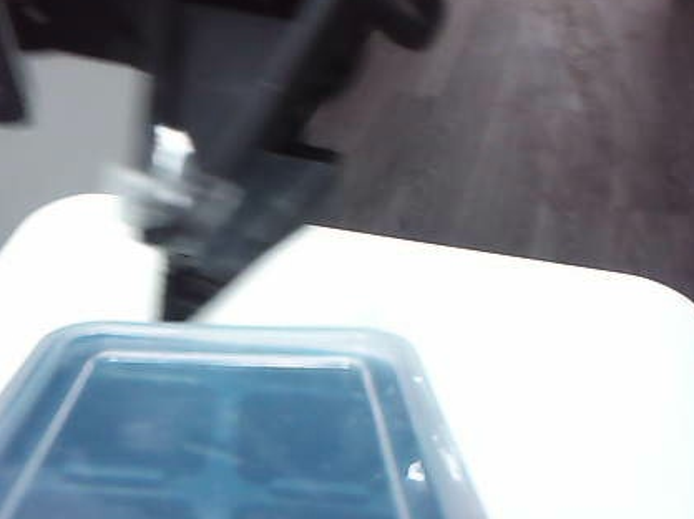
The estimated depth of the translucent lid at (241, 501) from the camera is 0.24 m.
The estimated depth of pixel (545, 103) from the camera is 2.10 m.
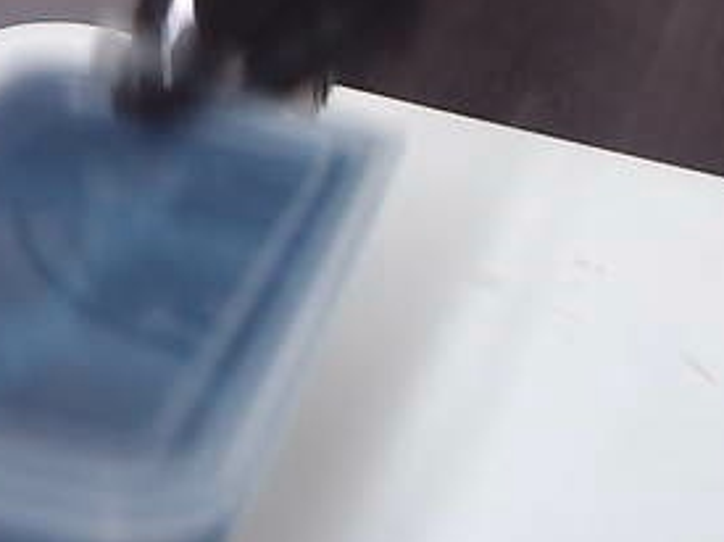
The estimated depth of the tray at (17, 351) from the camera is 0.17 m.
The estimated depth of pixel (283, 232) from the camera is 0.19 m.
